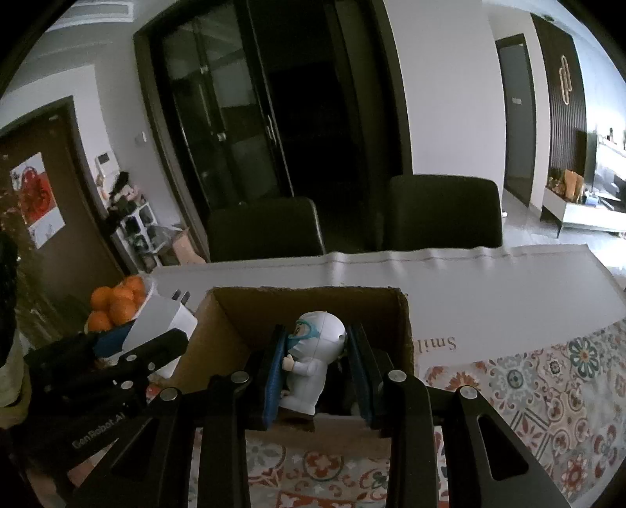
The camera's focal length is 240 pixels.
Which would the camera see as farther away: the spot at (135, 258) or the spot at (415, 162)?
[A] the spot at (135, 258)
[B] the spot at (415, 162)
A
Give the depth of the spot at (507, 189) relative to the camera.
[A] 2363 millimetres
[B] 1576 millimetres
A
How far from the camera would you say the spot at (425, 260) is?
[A] 484 millimetres
[B] 719 millimetres
[C] 1068 millimetres
A
I'm trying to tell which is farther from the camera, the spot at (132, 389) or the spot at (201, 331).
[A] the spot at (201, 331)
[B] the spot at (132, 389)
A
Determine whether the spot at (431, 275) is located at a distance greater than 200 millimetres from the camera.
[A] No
[B] Yes
B
How far apart, point to point, are the spot at (135, 258) and the spot at (507, 189)?
[A] 686 millimetres
[B] 2327 millimetres
[C] 1263 millimetres
[D] 4286 millimetres
D
